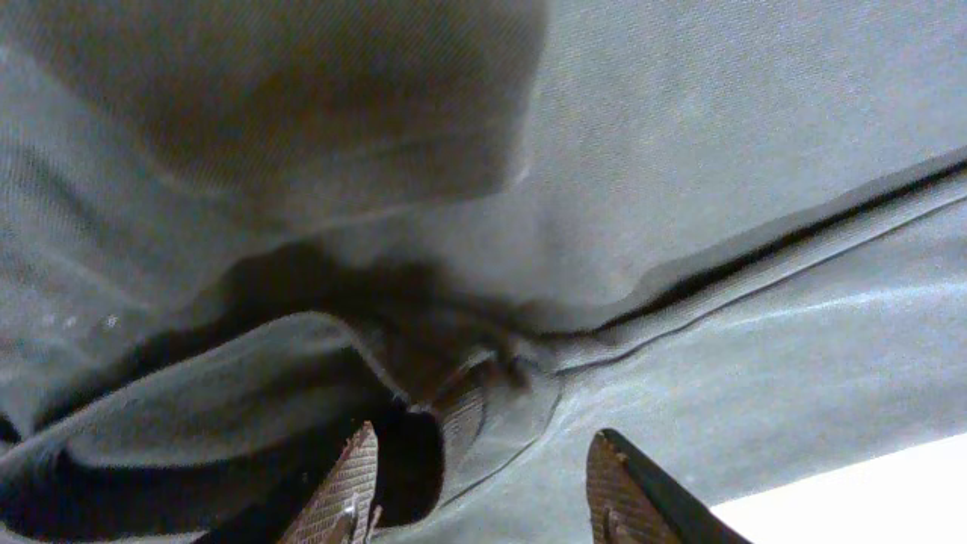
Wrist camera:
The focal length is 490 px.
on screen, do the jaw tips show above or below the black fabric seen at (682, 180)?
below
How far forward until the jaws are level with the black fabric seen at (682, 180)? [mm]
72 millimeters
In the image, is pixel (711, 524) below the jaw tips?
yes
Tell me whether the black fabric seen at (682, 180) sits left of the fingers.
no
